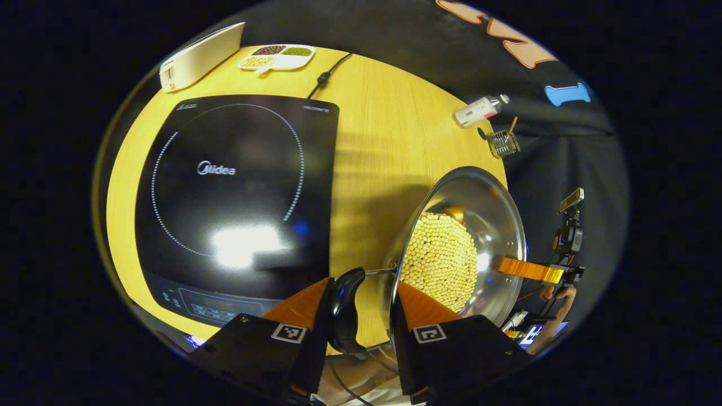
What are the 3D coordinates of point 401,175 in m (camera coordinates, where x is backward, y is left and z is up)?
(-0.302, -0.068, 0.061)

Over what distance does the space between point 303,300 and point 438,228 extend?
0.183 meters

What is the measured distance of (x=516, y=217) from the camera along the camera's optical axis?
194mm

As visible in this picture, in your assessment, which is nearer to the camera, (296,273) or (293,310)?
(293,310)

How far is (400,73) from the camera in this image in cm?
37.6

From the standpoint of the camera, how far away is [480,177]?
178mm

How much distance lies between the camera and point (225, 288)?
134mm

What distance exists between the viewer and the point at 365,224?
0.260 metres

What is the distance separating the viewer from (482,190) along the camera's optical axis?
0.195 meters

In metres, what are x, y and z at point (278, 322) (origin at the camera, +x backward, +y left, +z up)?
(-0.064, 0.041, -0.065)

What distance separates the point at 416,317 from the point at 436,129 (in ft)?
1.428

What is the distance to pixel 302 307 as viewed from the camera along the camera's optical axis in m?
0.092

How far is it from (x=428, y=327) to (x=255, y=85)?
0.434m

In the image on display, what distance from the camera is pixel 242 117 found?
0.163 metres

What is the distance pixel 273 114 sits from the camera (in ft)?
0.594

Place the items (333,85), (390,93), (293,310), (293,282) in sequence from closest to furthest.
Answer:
(293,310) → (293,282) → (333,85) → (390,93)

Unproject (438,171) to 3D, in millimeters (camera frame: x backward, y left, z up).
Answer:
(-339, -157, 83)

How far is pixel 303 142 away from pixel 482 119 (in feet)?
1.485

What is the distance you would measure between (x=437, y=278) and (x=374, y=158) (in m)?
0.229

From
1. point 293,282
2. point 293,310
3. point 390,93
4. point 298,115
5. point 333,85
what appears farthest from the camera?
point 390,93

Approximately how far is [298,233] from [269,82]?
0.335 m

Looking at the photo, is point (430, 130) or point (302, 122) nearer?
point (302, 122)
